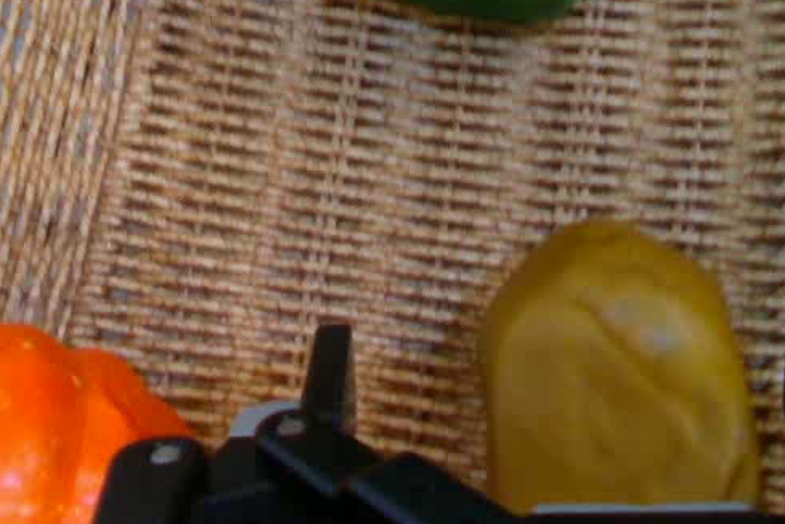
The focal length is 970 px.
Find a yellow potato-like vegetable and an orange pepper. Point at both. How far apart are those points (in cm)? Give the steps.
Yellow potato-like vegetable: pixel (617, 365), depth ≈ 17.3 cm
Orange pepper: pixel (7, 442), depth ≈ 16.5 cm
Gap across the image ≈ 10.5 cm
Depth gap = 17.3 − 16.5 = 0.8 cm
Straight-line distance = √(gap across the image² + depth gap²) = √(10.5² + 0.8²) = 10.5 cm
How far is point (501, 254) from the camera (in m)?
0.24
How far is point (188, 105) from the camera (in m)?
0.26
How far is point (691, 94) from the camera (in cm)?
24.0
